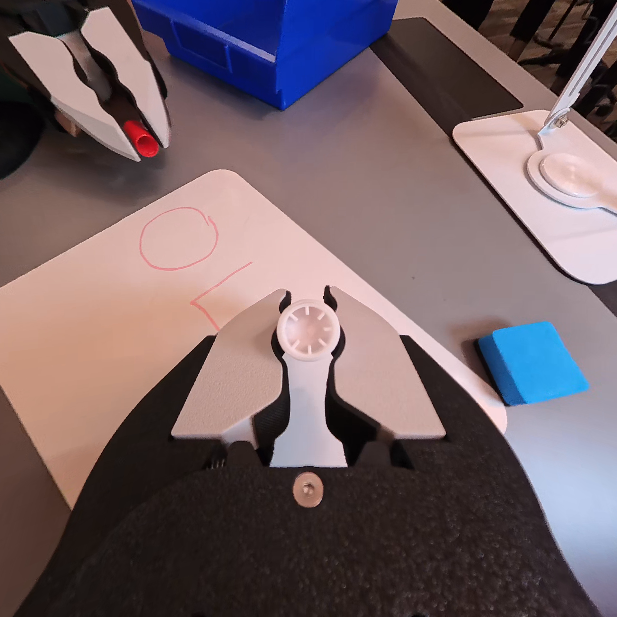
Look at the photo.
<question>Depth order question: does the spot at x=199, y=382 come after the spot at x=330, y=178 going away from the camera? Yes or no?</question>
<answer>no</answer>
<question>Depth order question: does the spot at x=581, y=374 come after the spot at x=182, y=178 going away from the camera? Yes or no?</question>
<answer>no</answer>
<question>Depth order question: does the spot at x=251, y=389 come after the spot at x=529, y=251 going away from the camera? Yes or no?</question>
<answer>no</answer>
